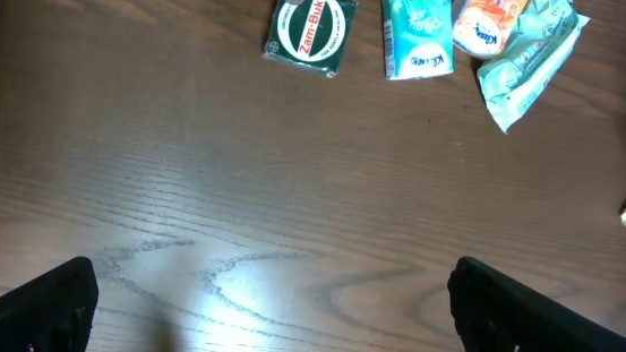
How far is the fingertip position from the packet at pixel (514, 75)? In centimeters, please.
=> Roughly 31.3 centimeters.
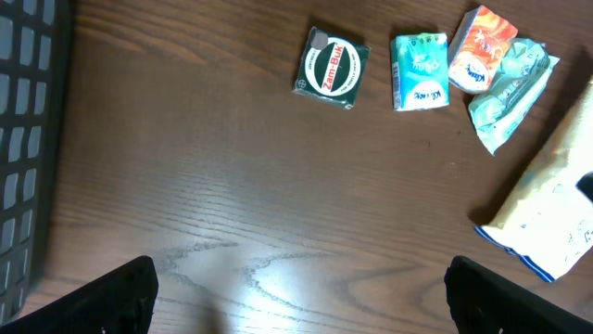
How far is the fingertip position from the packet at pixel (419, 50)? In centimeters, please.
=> Roughly 28.0 centimeters.
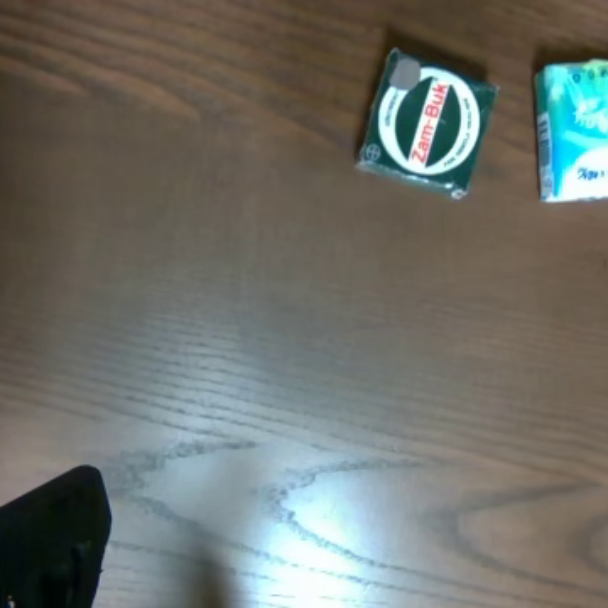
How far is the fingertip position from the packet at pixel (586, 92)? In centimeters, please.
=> Roughly 28.0 centimeters.
